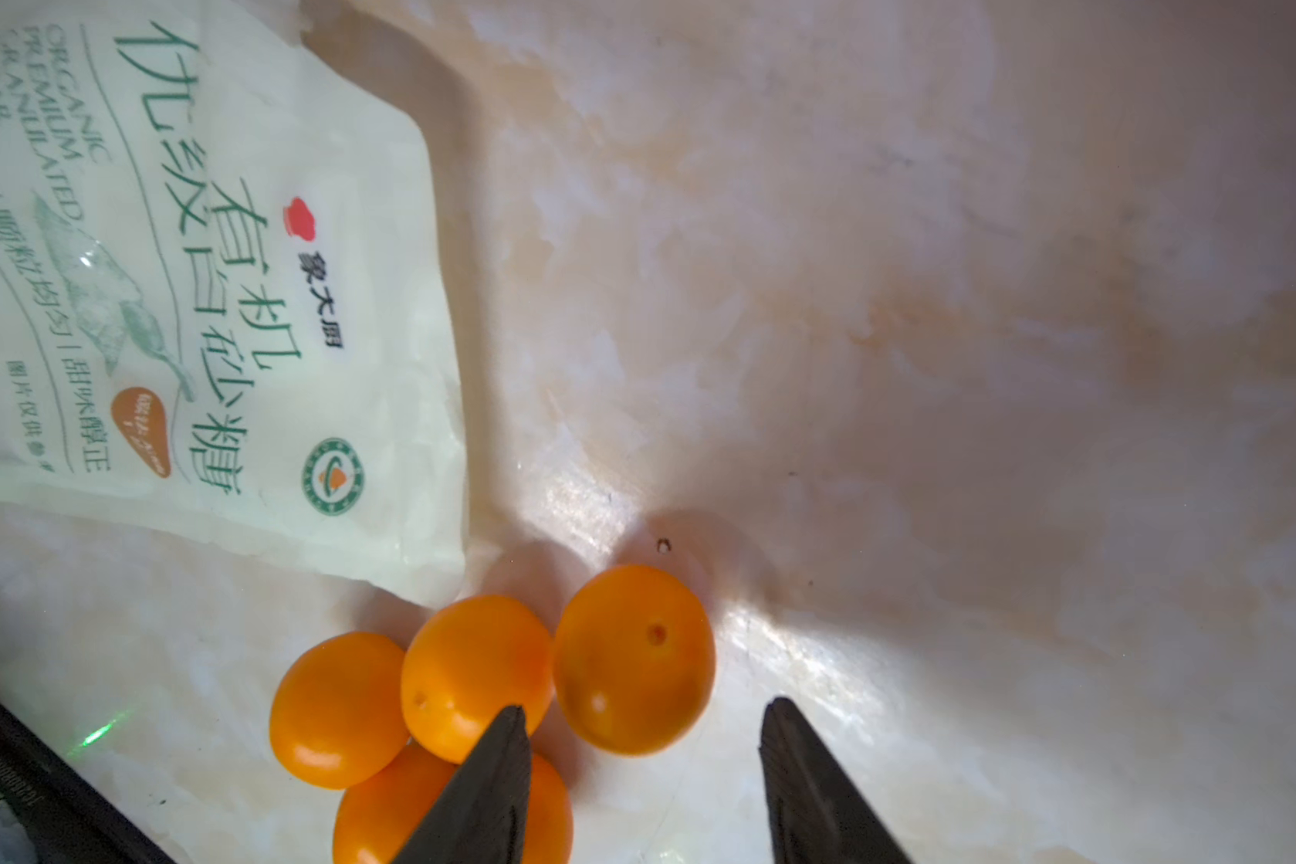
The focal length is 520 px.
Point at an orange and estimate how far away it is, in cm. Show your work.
Pixel: (637, 651)
Edge pixels: (553, 660), (715, 660)
Size in the image = 715 - 553 = 162 px
True size ~ 3.1 cm
Distance from the camera = focal length * true size / size in the image = 520 * 3.1 / 162 = 10.0 cm
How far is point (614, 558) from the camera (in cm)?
12.1
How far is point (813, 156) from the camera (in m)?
0.092
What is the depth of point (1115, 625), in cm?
9.4
